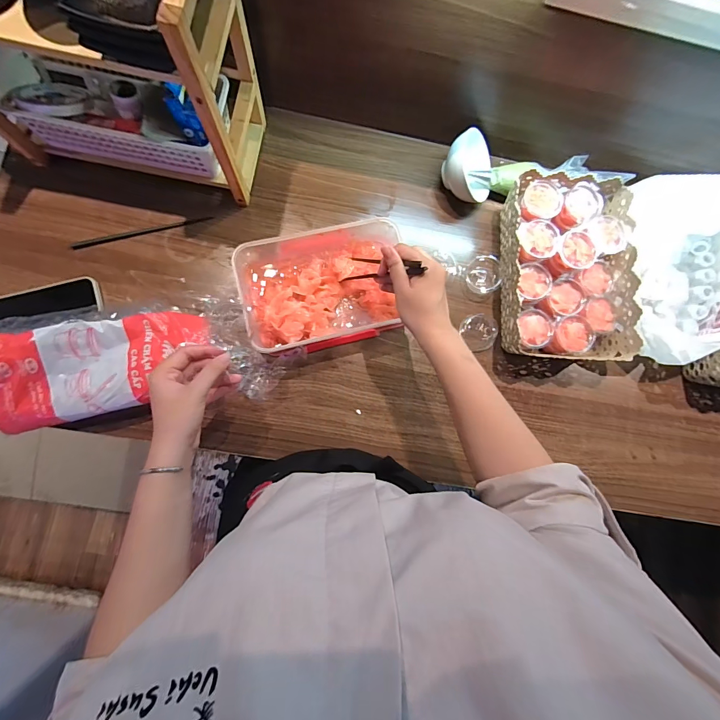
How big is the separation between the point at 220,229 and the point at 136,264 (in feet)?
0.475

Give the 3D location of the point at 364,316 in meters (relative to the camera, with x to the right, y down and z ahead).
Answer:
(0.007, -0.073, 0.608)

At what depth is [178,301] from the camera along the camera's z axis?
586mm

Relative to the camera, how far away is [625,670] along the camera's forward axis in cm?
17.6

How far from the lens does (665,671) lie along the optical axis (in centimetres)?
17.5

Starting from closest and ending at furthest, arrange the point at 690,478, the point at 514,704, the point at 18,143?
the point at 514,704 → the point at 18,143 → the point at 690,478

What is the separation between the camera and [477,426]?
0.408 m

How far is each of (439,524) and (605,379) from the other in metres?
0.547

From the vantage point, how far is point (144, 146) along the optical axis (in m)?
0.541

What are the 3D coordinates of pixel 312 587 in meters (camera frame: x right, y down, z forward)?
(-0.027, 0.129, 0.207)

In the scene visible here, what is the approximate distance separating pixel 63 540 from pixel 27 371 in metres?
1.250

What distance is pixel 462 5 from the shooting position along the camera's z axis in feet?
1.423

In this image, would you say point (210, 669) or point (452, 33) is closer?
point (210, 669)

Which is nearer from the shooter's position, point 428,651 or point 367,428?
point 428,651

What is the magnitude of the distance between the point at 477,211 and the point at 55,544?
67.94 inches

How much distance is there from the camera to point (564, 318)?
0.573 meters

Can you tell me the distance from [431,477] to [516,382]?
21.6cm

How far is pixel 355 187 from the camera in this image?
2.102 ft

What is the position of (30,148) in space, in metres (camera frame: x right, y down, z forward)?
(-0.505, -0.324, 0.560)

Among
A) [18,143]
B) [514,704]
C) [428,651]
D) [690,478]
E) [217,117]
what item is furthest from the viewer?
[690,478]

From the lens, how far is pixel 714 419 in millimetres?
653

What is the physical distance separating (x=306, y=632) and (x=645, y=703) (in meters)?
0.158

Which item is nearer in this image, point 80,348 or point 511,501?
point 511,501
